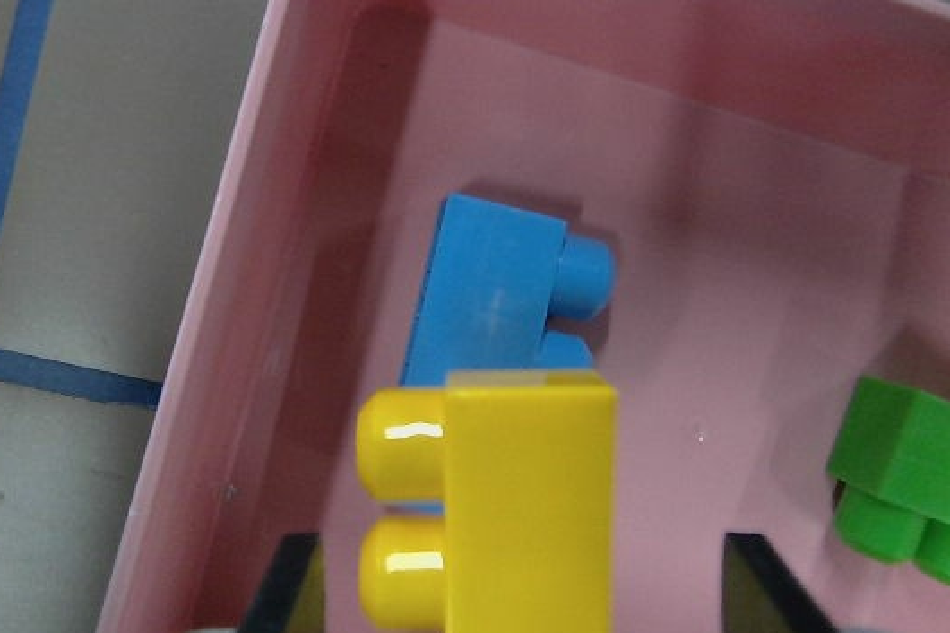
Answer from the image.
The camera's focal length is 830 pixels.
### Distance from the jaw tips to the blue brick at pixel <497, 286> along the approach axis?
9.6 centimeters

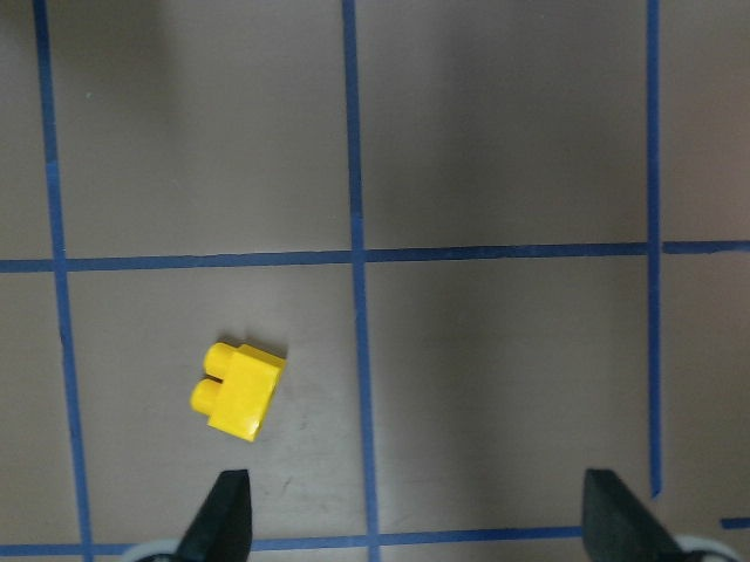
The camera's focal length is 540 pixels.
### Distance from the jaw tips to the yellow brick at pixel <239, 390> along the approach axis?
24.8 centimeters

